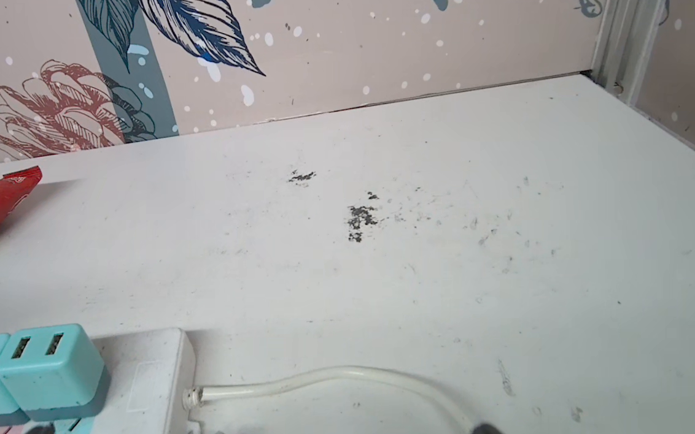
Measure point 517,223 to point 329,70, straight line. [millimeters]
=> My estimate is 319 mm.
What distance separates point 557,346 from the camera, in millimeters?
=> I'd estimate 273 mm.
From where the camera sits, does point 329,70 lie nearer than point 517,223? (Y/N)
=> N
Which of point 121,135 and point 540,312 is at the front, depth-wise?
=> Closer: point 540,312
Compute the depth of point 50,66 in camera coordinates. [millimeters]
=> Its depth is about 507 mm.
What's the depth of point 648,48 in this frame, in millimeters?
=> 550 mm, roughly.
Distance between point 557,346 and point 648,48 please
[millimeters]
=> Approximately 432 mm.
